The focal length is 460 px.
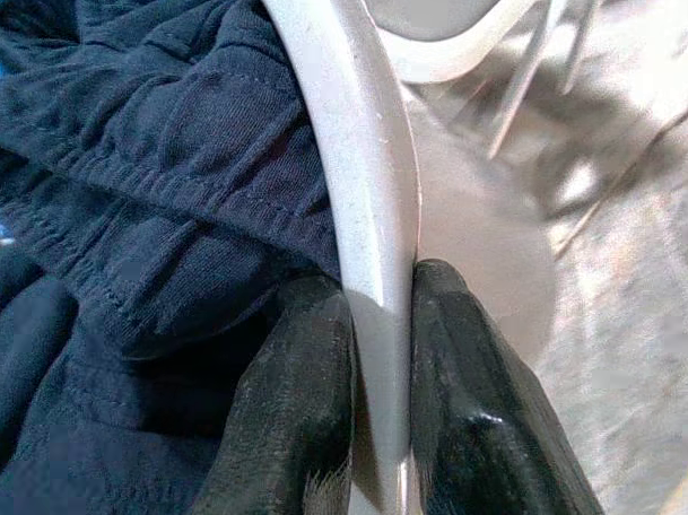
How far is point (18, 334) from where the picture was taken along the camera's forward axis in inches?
4.48

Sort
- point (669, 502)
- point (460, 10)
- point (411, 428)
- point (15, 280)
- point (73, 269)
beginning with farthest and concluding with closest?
point (669, 502)
point (460, 10)
point (15, 280)
point (73, 269)
point (411, 428)

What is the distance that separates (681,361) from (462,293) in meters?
0.778

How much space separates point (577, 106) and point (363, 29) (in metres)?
0.909

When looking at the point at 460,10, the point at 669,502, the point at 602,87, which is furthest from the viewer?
the point at 602,87

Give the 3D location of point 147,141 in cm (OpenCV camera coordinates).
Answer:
(-4.1, -2.4, 9.5)

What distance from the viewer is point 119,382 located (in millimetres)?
101

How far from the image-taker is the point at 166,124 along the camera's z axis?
0.311 ft

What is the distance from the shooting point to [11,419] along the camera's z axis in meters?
0.104

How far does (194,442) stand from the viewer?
100 mm

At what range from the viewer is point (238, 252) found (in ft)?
0.303

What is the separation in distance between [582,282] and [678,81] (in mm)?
437

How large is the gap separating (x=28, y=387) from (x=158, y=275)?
5.0cm

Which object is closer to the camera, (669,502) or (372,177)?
(372,177)

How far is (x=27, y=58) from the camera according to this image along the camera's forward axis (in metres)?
0.135

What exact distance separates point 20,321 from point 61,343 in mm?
14

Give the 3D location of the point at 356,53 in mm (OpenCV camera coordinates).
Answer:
(2, -38, 85)

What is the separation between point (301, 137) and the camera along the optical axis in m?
0.096

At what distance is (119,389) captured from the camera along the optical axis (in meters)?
0.101

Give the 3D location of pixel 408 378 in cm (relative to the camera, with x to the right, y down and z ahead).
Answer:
(1.2, 2.2, 8.2)

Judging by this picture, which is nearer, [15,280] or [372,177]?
[372,177]

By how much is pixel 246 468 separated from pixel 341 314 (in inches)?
1.21

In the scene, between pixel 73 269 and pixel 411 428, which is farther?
pixel 73 269
